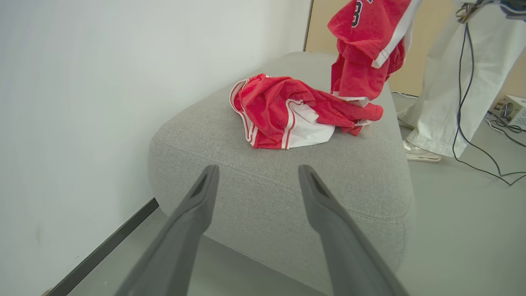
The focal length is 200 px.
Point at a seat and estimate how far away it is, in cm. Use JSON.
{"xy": [266, 197], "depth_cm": 35.5}
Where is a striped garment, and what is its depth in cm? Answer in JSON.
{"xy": [283, 114], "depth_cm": 35.2}
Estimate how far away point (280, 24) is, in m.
1.218
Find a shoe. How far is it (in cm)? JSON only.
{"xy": [418, 151], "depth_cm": 97.5}
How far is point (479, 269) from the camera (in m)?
0.567
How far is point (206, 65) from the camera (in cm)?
72.4
